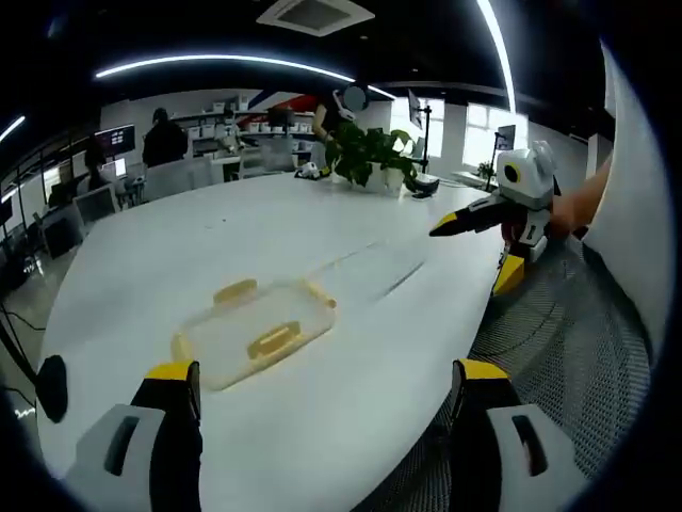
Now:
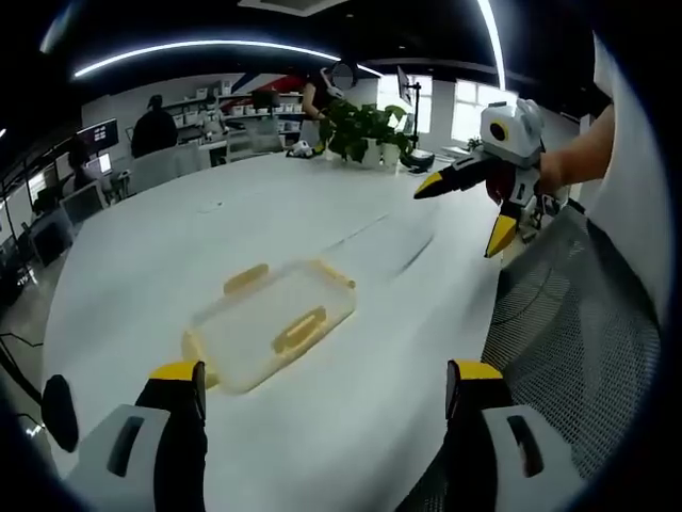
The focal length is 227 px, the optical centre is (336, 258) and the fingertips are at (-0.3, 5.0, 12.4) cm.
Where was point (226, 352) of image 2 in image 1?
[210, 354]
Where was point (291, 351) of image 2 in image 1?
[265, 358]
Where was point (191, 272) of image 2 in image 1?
[188, 282]
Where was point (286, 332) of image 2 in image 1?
[259, 340]
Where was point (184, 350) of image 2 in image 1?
[173, 350]
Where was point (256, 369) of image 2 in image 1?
[232, 371]
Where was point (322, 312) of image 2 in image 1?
[296, 325]
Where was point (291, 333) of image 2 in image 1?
[264, 341]
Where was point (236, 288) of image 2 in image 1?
[224, 299]
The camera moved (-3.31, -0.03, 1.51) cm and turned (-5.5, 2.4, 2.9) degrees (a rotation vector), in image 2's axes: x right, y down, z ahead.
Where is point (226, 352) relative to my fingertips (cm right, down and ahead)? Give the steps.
Same point in image 1: (210, 354)
Lens distortion: too large to triangulate
Estimated depth ~ 18.7 cm
Right of the camera ~ -10.7 cm
Down from the camera ~ 9.1 cm
From the fingertips = (right, down, depth) - fingertips = (-10.7, 9.1, 18.7) - (-0.3, 5.0, 12.4) = (-10.4, 4.1, 6.3) cm
Between the fingers? no
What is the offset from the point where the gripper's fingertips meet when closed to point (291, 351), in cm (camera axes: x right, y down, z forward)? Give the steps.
Same point in image 1: (265, 358)
Lens distortion: too large to triangulate
Estimated depth ~ 18.6 cm
Right of the camera ~ -4.0 cm
Down from the camera ~ 8.3 cm
From the fingertips = (right, down, depth) - fingertips = (-4.0, 8.3, 18.6) - (-0.3, 5.0, 12.4) = (-3.7, 3.3, 6.2) cm
Between the fingers? no
